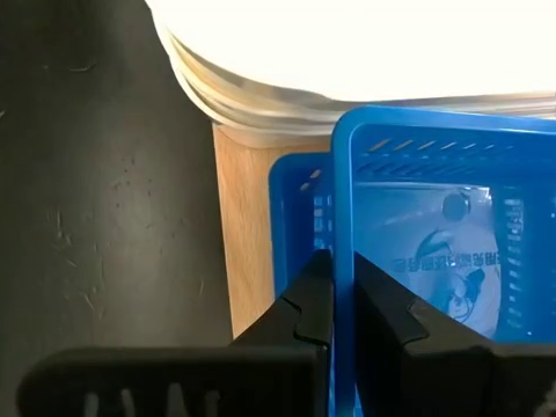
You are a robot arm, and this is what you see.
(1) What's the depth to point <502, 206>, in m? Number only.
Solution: 0.178
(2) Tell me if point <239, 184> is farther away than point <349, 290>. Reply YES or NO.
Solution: YES
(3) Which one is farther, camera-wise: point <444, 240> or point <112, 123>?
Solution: point <112, 123>
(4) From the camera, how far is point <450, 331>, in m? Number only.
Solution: 0.060
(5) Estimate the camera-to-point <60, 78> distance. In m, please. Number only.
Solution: 0.315
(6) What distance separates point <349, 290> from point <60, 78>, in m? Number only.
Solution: 0.324
